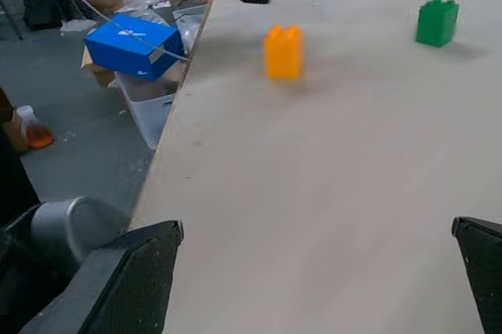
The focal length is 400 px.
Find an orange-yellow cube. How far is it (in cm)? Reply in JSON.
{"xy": [283, 44], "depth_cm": 35.2}
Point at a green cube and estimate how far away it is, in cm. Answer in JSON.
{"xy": [439, 14], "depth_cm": 40.7}
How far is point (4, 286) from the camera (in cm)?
31.8
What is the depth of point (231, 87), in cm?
37.1
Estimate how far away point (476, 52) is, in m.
0.42
